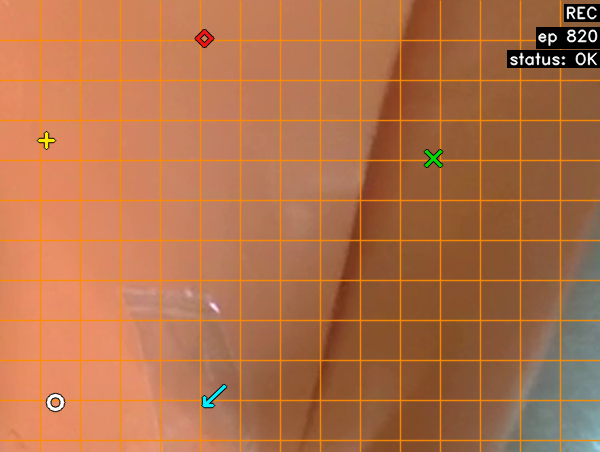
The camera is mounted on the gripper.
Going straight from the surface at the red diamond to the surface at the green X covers one inch.
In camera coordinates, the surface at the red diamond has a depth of four inches.
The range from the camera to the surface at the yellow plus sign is four inches.
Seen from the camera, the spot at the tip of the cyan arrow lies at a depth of four inches.
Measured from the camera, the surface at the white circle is five inches away.
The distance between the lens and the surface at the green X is three inches.
